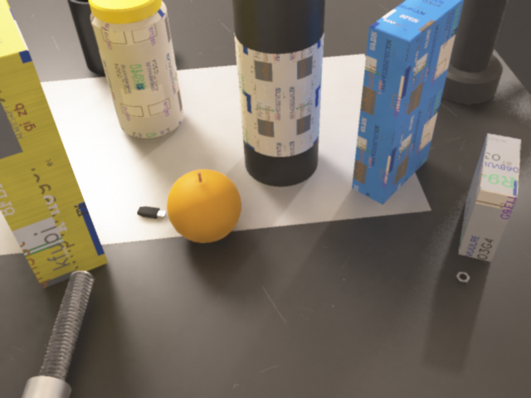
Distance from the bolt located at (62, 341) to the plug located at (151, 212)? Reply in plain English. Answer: The segment joining the plug located at (151, 212) and the bolt located at (62, 341) has a length of 0.153 m.
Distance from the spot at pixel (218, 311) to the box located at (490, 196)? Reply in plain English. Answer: The segment joining the box located at (490, 196) and the spot at pixel (218, 311) has a length of 0.235 m.
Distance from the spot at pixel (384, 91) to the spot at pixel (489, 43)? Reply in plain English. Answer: The segment joining the spot at pixel (489, 43) and the spot at pixel (384, 91) has a length of 0.219 m.
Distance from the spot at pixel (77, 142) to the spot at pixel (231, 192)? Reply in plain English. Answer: The segment joining the spot at pixel (231, 192) and the spot at pixel (77, 142) has a length of 0.229 m.
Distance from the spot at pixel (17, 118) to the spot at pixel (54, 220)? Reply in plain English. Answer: The segment joining the spot at pixel (54, 220) and the spot at pixel (17, 118) has a length of 0.098 m.
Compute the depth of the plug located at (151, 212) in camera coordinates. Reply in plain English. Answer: From where the picture was taken, the plug located at (151, 212) is about 0.537 m away.
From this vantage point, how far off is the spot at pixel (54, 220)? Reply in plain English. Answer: As far as I can tell, the spot at pixel (54, 220) is 0.444 m from the camera.
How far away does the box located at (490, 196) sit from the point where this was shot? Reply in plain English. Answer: The photo places the box located at (490, 196) at a depth of 0.442 m.
